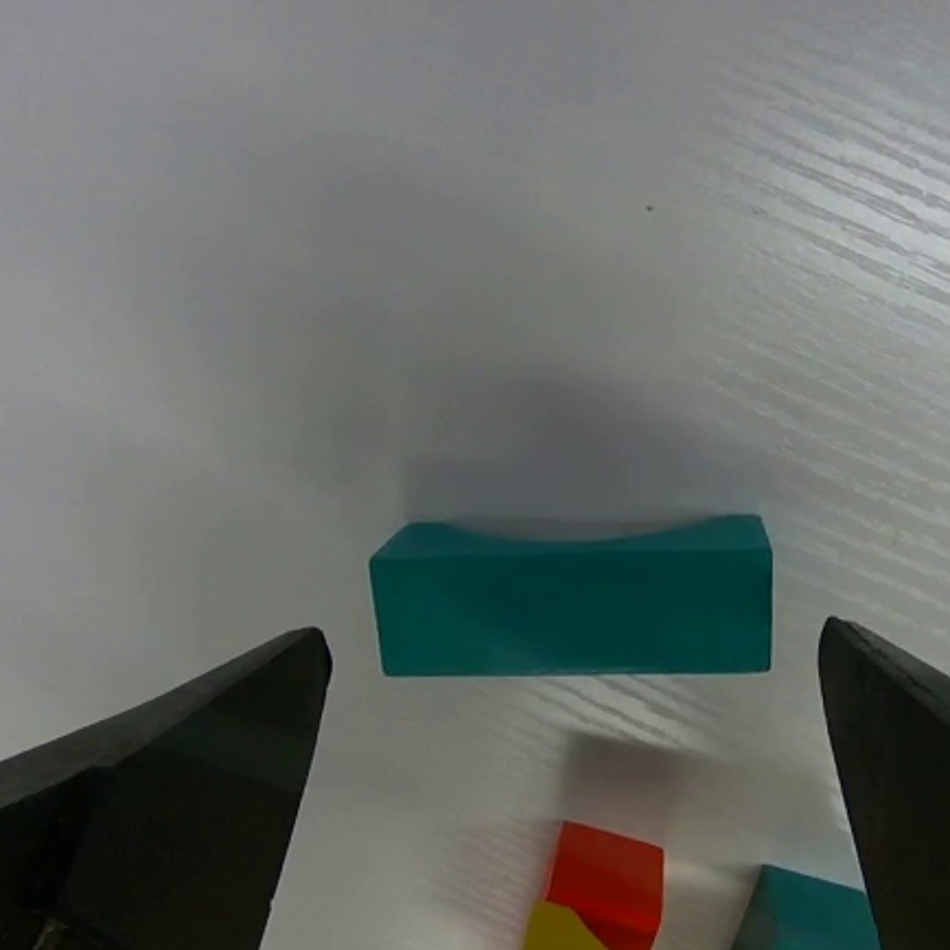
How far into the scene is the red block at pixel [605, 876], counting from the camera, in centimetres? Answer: 18.8 centimetres.
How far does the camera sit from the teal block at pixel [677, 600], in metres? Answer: 0.160 metres.
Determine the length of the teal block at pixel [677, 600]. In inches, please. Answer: 2.9 inches.
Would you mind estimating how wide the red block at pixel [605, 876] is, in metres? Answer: 0.024 metres.
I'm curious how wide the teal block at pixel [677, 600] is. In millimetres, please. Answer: 25 millimetres.
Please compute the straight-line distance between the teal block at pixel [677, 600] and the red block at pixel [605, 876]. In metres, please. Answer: 0.070 metres.
